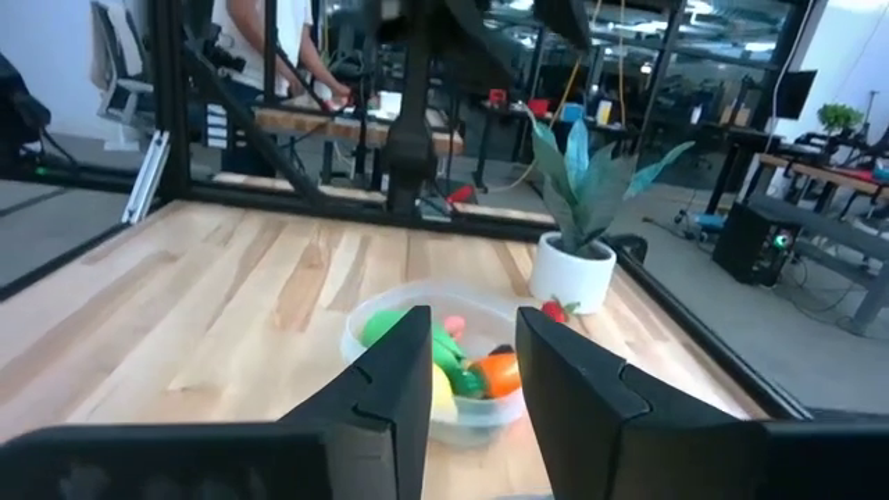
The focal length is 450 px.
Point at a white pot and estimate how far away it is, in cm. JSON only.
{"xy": [570, 278], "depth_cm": 54.9}
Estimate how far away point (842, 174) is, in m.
2.795
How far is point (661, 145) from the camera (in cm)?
427.8
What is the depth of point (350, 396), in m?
0.064
